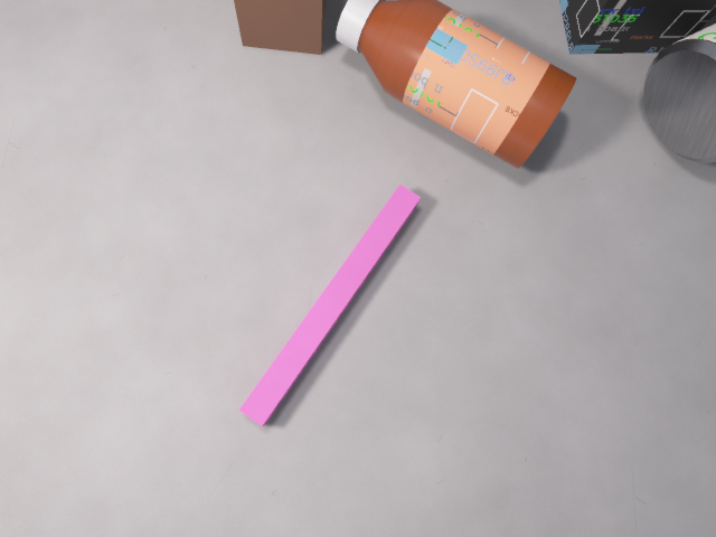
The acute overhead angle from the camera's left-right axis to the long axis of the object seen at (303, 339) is 56°.
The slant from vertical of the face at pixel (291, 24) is 0°.
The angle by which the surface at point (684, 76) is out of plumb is 0°.
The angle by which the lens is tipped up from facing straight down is 15°.
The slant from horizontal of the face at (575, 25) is 90°.
